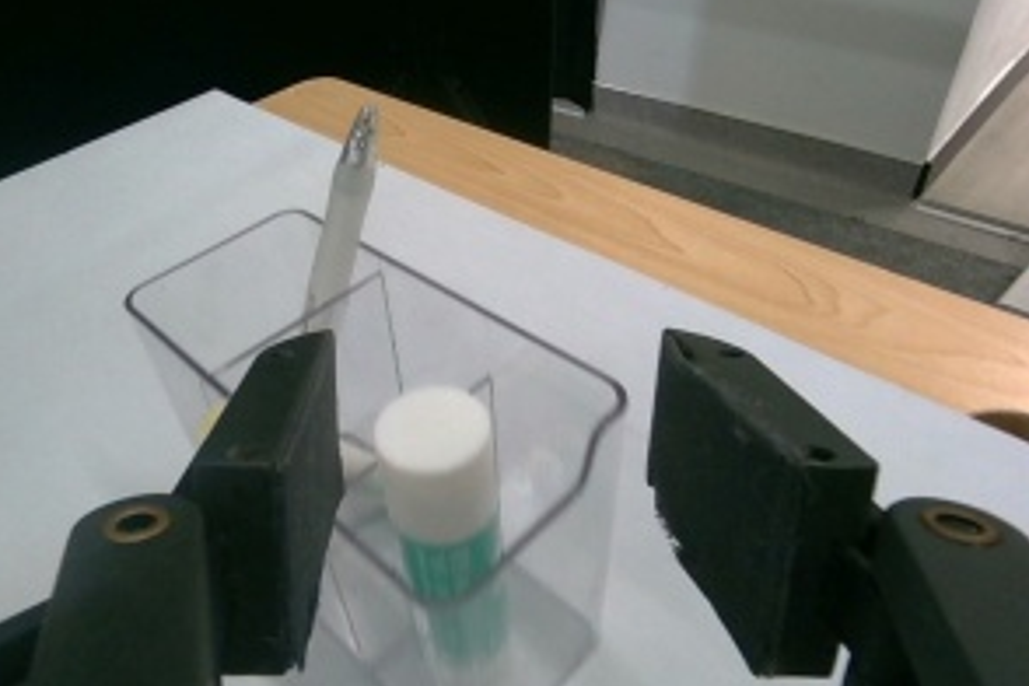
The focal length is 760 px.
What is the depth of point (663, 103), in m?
1.76
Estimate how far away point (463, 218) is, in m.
0.41
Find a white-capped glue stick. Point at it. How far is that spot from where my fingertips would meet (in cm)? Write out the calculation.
Where the fingertips would meet: at (488, 407), depth: about 11.2 cm
White-capped glue stick: at (432, 428), depth: about 18.9 cm
Forward = object depth - fingertip depth = 18.9 - 11.2 = 7.7 cm
Right of the fingertips: about -0.8 cm
Down from the fingertips: about 1.1 cm
Distance = sqrt(forward^2 + right^2 + down^2) = sqrt(7.7^2 + (-0.8)^2 + 1.1^2) = 7.8 cm
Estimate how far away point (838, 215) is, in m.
1.47
